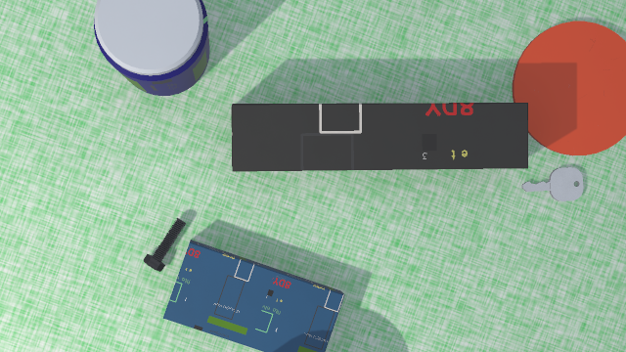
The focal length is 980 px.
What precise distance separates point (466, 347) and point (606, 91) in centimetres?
20.4

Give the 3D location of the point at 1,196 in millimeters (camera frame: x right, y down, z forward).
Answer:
(-207, 13, 653)

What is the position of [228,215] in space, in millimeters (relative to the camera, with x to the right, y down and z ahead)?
(-58, 27, 668)

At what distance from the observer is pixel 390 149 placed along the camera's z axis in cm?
63.7

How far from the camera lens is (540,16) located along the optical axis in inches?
27.05

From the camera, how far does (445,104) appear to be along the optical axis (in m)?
0.640

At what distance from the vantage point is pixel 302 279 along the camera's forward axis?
66.2cm

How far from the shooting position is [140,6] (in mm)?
517

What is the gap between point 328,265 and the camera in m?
0.675

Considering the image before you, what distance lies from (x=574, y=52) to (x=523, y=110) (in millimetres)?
73

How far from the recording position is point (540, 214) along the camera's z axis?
2.260 ft

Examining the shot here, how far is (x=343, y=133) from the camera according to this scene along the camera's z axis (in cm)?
63.4

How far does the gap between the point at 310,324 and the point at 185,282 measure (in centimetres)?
8.8

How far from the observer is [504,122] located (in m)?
0.644

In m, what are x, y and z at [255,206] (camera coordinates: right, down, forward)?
(-0.039, 0.021, 0.670)

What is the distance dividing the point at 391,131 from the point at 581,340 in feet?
0.684
